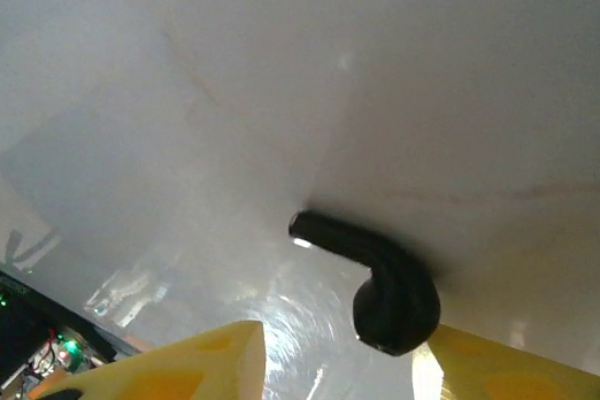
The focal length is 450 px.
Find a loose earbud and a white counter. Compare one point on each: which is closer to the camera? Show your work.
Loose earbud: at (382, 278), depth: about 8.1 cm
White counter: at (485, 77), depth: about 5.3 cm
Compare the depths: 5.3 < 8.1
Answer: white counter
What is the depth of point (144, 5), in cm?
7.3
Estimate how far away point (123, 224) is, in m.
0.151
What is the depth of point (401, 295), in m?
0.079
